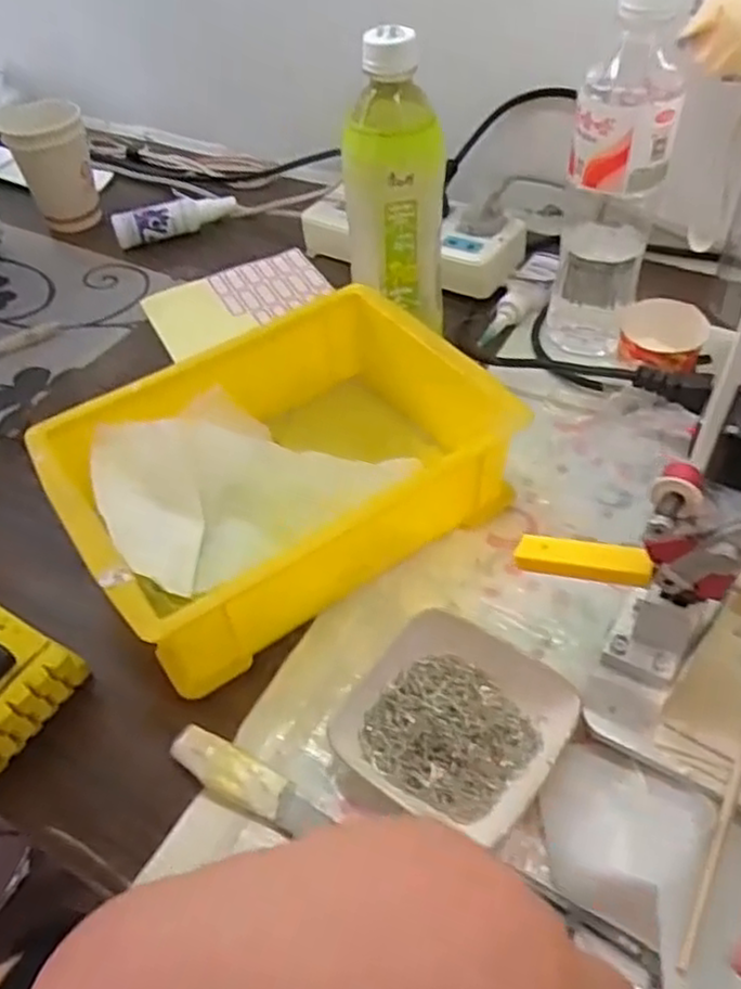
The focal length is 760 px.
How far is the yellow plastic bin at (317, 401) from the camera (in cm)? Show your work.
Edges: (106, 599), (479, 365)
Physical size ≈ 26.4 cm
Size in the image = √((479 − 106)² + (599 − 365)²) = 440 px
Distance from the camera = focal length × physical size ÷ size in the image = 760 × 26.4 ÷ 440 = 45.6 cm
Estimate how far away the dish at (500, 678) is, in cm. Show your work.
Edges: (480, 628), (371, 812)
Physical size ≈ 10.5 cm
Size in the image = √((480 − 371)² + (812 − 628)²) = 214 px
Distance from the camera = focal length × physical size ÷ size in the image = 760 × 10.5 ÷ 214 = 37.3 cm
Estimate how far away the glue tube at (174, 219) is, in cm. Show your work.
Edges: (114, 234), (237, 202)
Physical size ≈ 11.7 cm
Size in the image = √((237 − 114)² + (234 − 202)²) = 127 px
Distance from the camera = focal length × physical size ÷ size in the image = 760 × 11.7 ÷ 127 = 70.0 cm
